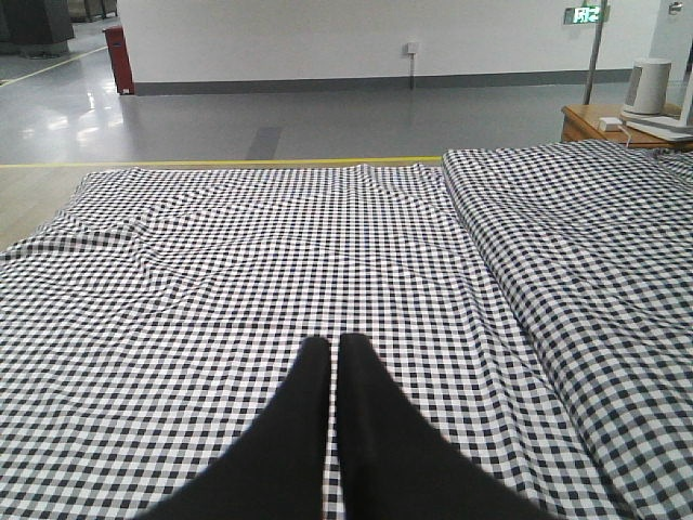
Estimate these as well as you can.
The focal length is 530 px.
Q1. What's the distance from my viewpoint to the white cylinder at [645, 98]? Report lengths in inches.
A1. 72.2 in from the camera.

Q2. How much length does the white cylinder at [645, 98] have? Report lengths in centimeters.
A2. It's 18.3 cm long.

